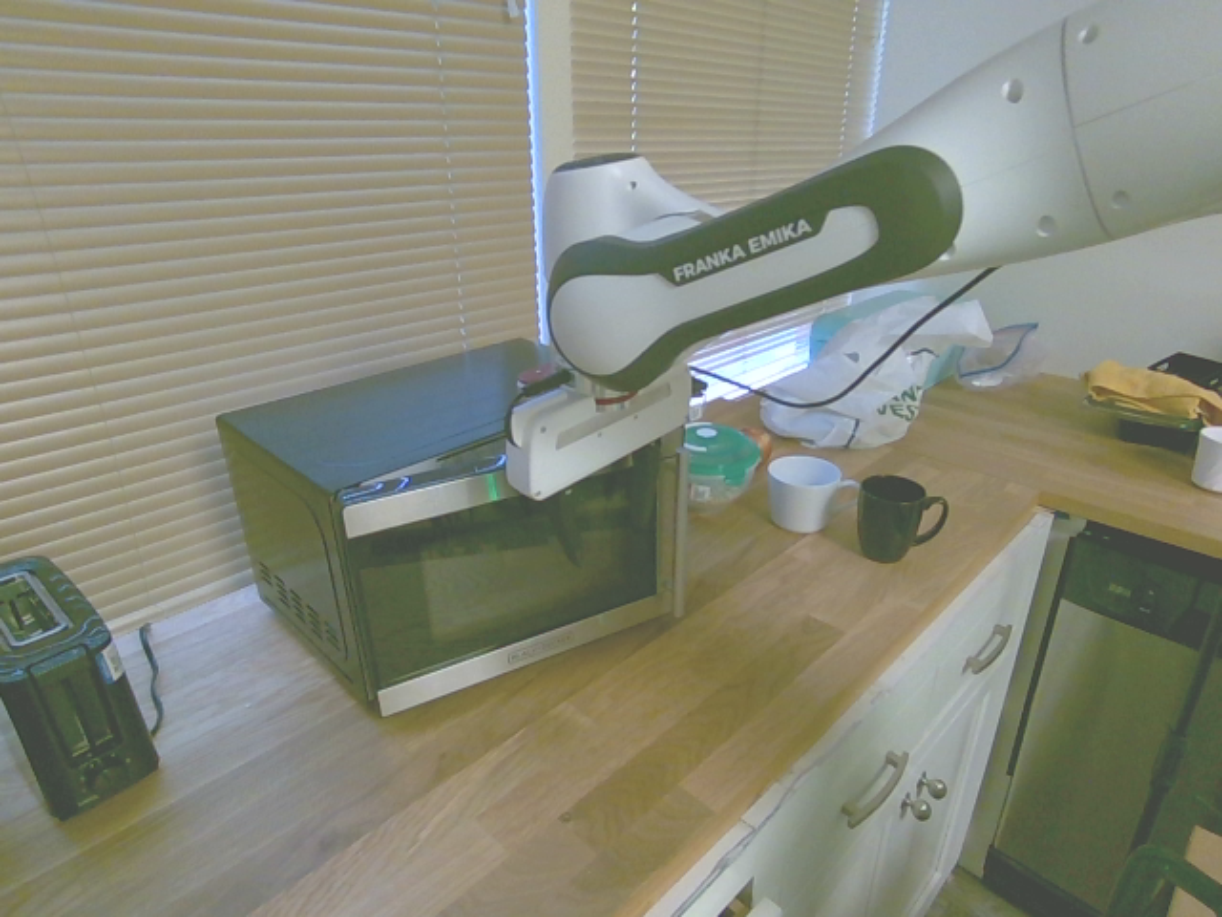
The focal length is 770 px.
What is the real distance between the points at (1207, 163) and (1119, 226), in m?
0.044
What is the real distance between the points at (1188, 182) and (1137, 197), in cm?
1.9
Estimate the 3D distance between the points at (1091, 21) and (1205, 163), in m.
0.081
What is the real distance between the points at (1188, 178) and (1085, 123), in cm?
5.0
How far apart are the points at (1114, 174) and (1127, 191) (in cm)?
1.1
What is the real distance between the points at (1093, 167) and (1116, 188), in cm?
1.5
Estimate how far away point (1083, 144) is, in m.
0.343
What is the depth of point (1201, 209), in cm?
35.2
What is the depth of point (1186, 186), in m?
0.338
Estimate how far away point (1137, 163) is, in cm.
33.6
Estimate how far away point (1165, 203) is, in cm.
34.8
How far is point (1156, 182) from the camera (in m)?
0.339
